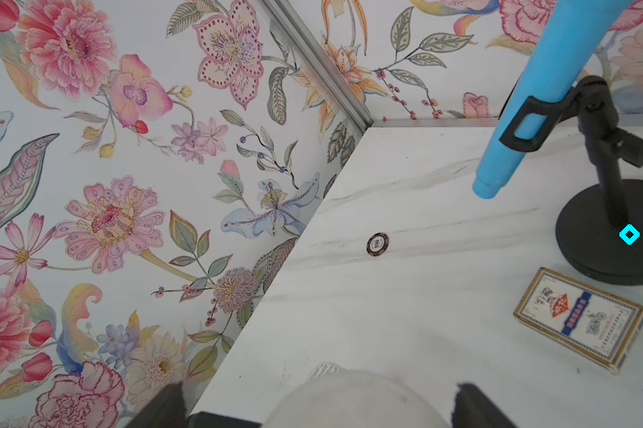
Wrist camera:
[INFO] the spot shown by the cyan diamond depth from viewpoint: 13.6 in.
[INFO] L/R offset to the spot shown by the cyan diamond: 11.9 in right.
